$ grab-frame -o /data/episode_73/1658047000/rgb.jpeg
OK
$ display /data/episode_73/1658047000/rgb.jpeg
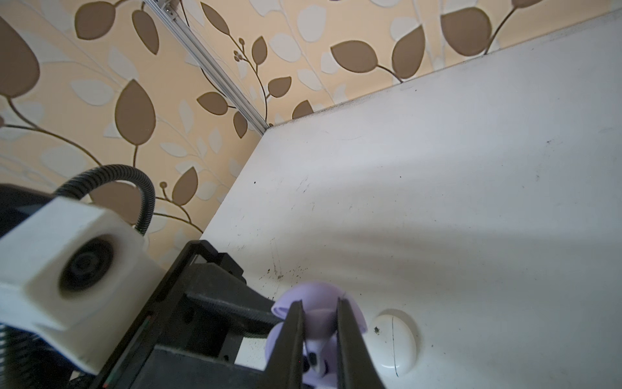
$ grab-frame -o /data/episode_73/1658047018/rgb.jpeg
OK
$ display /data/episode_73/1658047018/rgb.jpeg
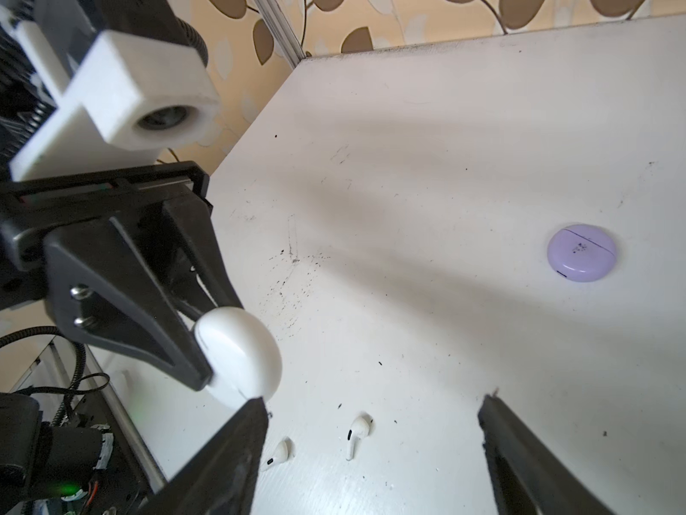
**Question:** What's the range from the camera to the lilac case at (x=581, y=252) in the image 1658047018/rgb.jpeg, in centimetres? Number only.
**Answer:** 22.3

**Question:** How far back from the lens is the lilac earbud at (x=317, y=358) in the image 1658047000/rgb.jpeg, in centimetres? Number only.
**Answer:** 9.2

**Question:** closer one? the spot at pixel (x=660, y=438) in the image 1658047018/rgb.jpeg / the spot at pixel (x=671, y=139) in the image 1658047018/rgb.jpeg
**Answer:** spot at pixel (x=660, y=438) in the image 1658047018/rgb.jpeg

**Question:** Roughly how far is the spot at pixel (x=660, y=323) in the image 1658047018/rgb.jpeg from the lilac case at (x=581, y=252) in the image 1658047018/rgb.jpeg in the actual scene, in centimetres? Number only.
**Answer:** 7.1

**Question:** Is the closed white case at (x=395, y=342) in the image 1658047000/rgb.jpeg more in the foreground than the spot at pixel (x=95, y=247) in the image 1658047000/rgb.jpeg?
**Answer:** nope

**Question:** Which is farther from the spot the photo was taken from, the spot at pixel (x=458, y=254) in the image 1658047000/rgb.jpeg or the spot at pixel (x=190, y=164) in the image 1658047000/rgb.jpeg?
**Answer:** spot at pixel (x=190, y=164) in the image 1658047000/rgb.jpeg

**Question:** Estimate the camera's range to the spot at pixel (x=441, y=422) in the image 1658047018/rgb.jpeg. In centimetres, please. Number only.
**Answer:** 23.8

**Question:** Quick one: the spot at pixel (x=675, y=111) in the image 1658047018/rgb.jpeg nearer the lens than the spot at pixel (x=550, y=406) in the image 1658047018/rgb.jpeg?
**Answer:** nope

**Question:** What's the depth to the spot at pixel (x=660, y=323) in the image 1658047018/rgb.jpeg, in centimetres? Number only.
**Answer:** 19.5

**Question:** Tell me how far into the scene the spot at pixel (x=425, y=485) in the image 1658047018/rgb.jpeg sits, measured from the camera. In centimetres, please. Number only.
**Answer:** 22.5

